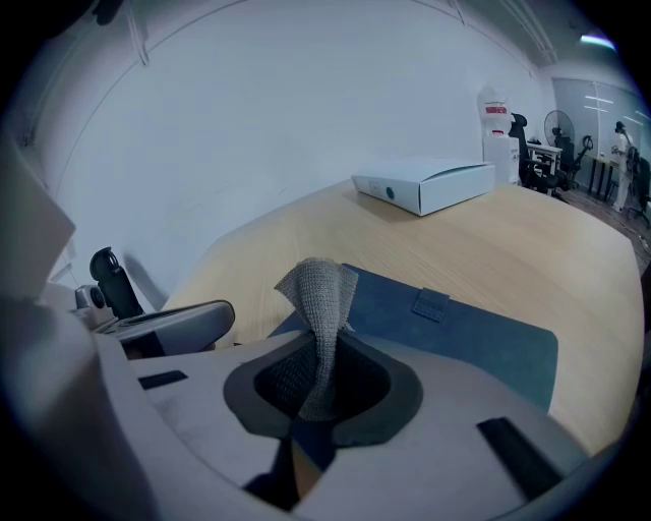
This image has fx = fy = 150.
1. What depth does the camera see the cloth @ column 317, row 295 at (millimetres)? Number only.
104
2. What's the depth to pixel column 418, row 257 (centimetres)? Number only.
17.8
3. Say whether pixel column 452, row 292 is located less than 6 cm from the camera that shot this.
nope
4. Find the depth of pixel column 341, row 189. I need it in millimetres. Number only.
630
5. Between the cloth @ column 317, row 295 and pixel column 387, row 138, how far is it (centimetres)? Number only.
108.4
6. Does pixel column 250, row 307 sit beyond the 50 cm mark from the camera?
nope
